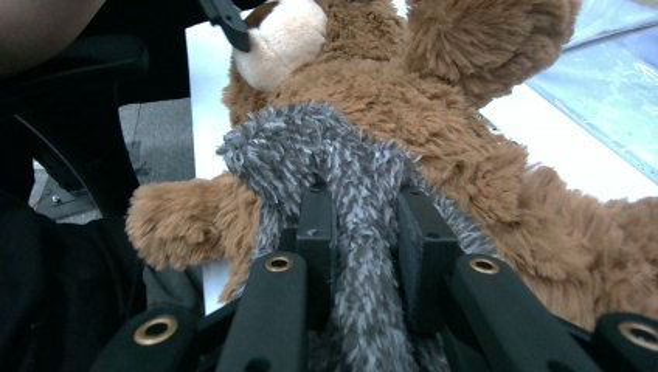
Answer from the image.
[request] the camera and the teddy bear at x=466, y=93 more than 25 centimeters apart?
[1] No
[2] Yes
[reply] 1
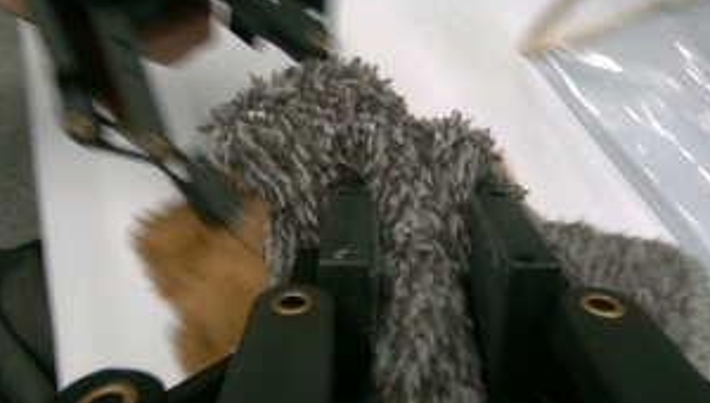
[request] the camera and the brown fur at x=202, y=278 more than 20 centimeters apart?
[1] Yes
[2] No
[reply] 2
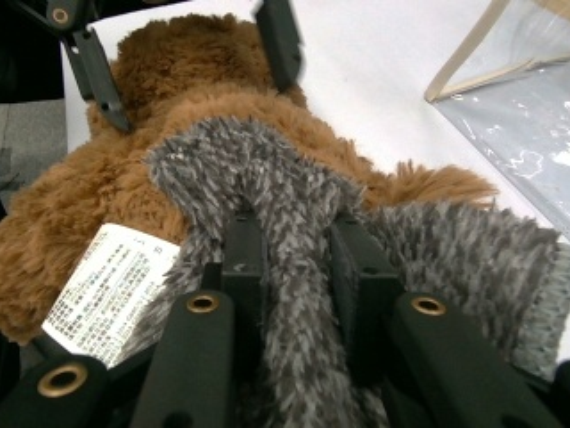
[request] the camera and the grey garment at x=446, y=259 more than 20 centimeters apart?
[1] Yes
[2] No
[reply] 2
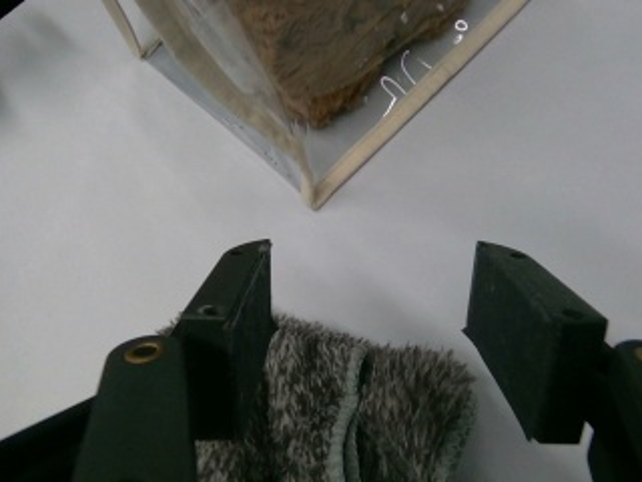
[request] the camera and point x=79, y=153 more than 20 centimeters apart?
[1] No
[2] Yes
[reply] 2
